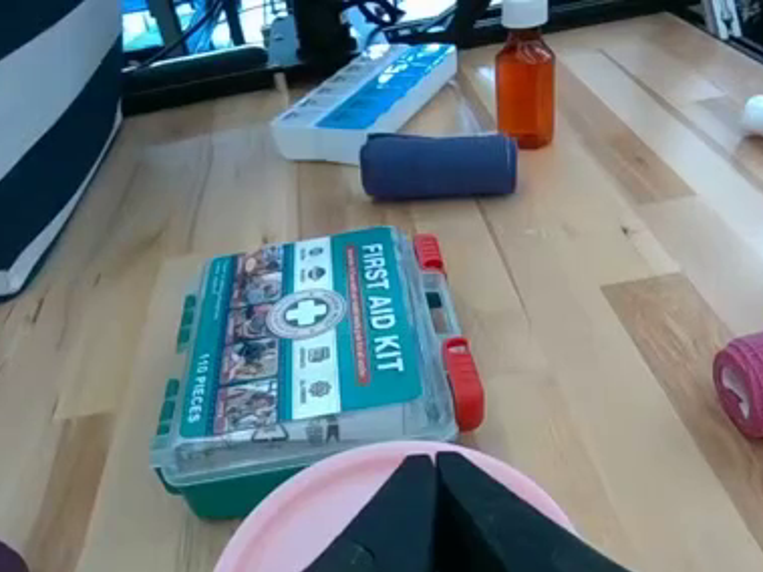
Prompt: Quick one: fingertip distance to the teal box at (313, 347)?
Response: 7.5 in.

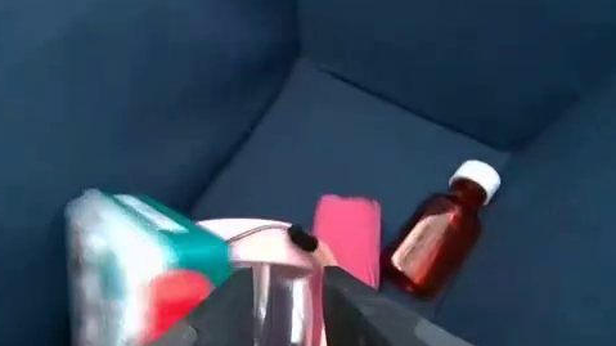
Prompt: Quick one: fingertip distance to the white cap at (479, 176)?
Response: 9.2 in.

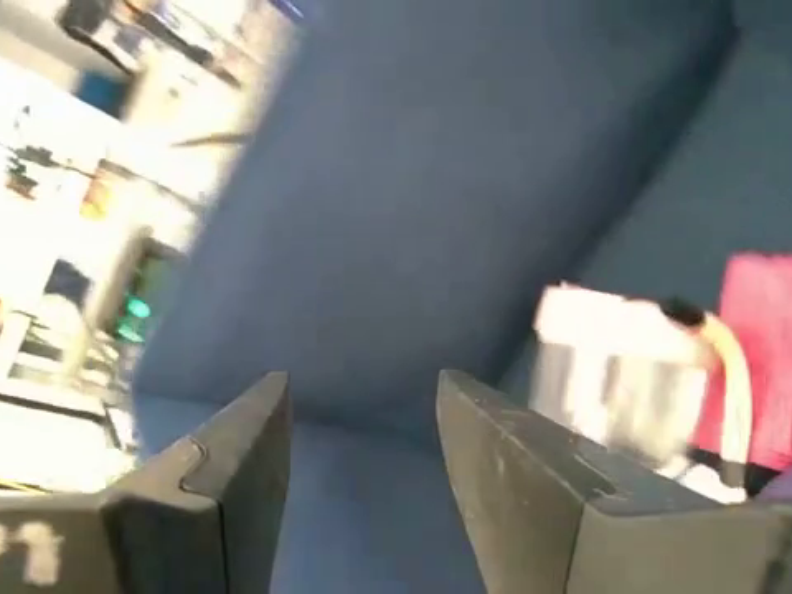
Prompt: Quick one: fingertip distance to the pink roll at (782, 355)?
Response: 10.4 in.

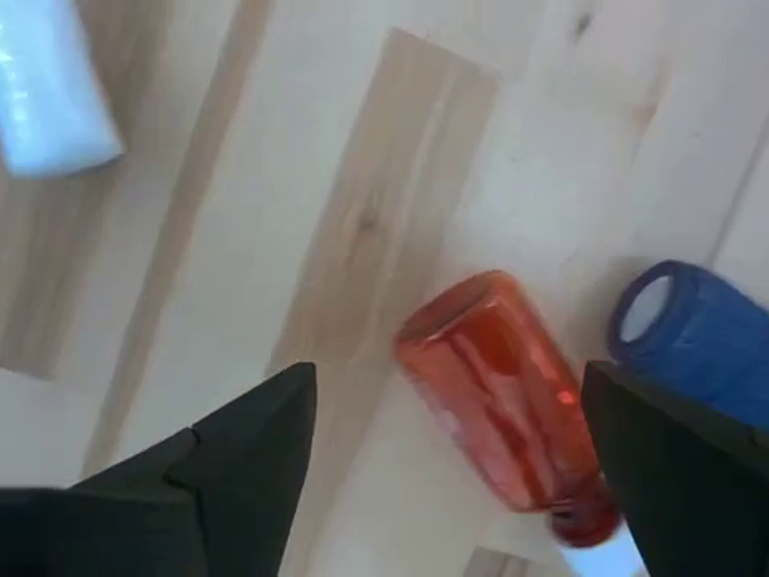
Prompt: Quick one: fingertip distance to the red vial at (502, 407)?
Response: 1.8 in.

